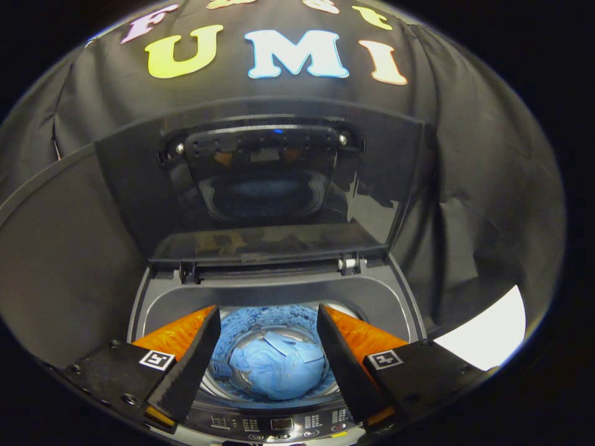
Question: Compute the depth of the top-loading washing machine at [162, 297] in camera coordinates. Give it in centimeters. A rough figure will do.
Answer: Close to 21 centimetres.

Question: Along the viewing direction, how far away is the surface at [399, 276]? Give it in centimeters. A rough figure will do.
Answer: 25 centimetres.

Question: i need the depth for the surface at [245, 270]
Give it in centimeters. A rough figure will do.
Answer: About 26 centimetres.

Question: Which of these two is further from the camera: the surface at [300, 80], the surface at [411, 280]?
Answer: The more distant is the surface at [411, 280].

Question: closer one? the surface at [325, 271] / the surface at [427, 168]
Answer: The surface at [325, 271], by the look of it.

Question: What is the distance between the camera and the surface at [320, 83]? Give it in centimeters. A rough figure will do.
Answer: Depth: 55 centimetres.

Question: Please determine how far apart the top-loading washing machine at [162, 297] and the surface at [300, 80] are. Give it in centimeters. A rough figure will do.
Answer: The distance is about 78 centimetres.

